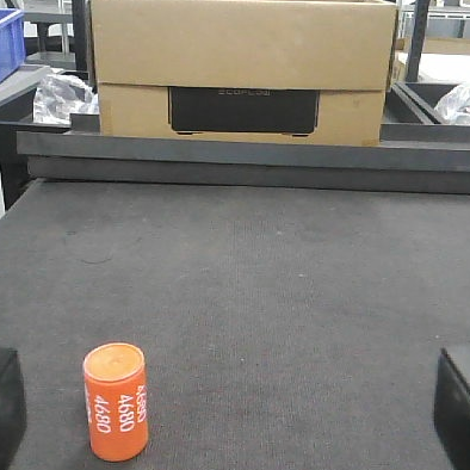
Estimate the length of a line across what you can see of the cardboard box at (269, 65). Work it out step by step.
Actual size ≈ 45.9 cm
Edges: (95, 61), (390, 69)
Size in pixels = √((390 - 95)² + (69 - 61)²) = 295 px
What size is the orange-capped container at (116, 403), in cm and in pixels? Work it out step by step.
Actual size ≈ 9.0 cm
Edges: (112, 342), (120, 460)
Size in pixels = √((120 - 112)² + (460 - 342)²) = 118 px
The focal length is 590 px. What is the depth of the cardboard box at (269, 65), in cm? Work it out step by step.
Distance from the camera = focal length · actual size / size in pixels = 590 · 45.9 / 295 = 91.8 cm
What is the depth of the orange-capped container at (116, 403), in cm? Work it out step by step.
Distance from the camera = focal length · actual size / size in pixels = 590 · 9.0 / 118 = 45.0 cm
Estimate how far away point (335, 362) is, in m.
0.579
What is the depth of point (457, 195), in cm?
98.1
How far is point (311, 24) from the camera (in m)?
0.899
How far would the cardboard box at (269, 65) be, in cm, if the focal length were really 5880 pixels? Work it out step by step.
Distance from the camera = focal length · actual size / size in pixels = 5880 · 45.9 / 295 = 914.9 cm
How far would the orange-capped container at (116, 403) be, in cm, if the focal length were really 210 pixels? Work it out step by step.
Distance from the camera = focal length · actual size / size in pixels = 210 · 9.0 / 118 = 16.0 cm
